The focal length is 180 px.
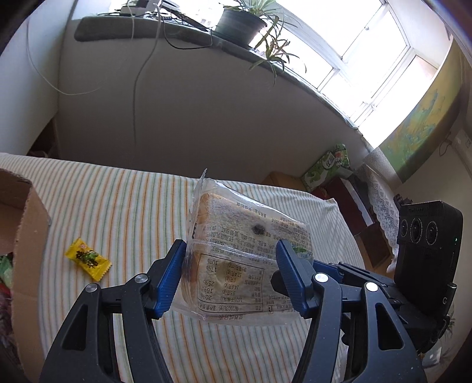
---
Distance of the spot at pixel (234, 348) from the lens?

15.2 centimetres.

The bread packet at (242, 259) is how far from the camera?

10.9 centimetres.

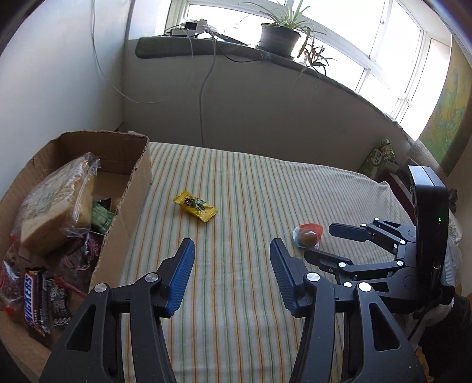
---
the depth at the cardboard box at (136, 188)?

15.4 centimetres.

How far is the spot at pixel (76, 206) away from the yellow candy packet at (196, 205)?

13.0 centimetres.

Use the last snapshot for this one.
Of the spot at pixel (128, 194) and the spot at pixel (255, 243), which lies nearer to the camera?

The spot at pixel (128, 194).

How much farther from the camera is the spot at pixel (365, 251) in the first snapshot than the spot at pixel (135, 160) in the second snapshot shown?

81.4 centimetres.

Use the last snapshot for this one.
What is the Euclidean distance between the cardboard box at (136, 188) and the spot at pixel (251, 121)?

55.1 centimetres.

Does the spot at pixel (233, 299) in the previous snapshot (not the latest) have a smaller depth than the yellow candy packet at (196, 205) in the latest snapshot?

Yes.

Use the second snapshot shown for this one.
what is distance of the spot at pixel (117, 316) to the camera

5.8 centimetres.

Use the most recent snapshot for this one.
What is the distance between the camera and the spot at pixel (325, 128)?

65.7 centimetres.

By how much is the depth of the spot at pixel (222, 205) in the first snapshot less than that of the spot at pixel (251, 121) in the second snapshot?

49.7 centimetres.

